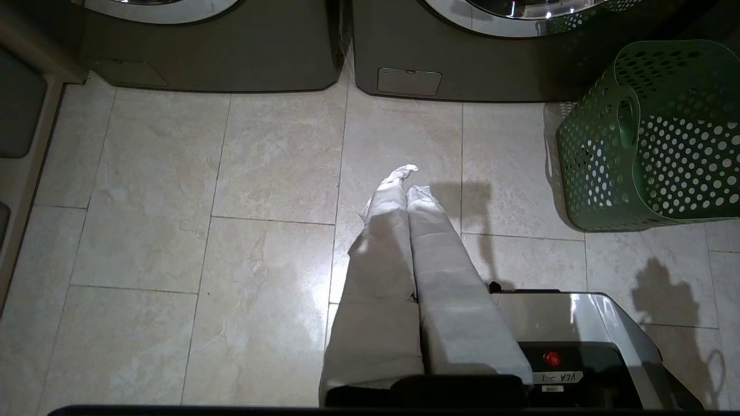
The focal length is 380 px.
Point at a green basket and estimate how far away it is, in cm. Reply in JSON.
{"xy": [648, 134], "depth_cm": 101.9}
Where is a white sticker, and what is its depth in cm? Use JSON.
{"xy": [551, 389], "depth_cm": 70.1}
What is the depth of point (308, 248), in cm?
101.6
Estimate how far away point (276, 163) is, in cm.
107.1
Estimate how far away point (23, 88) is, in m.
1.000
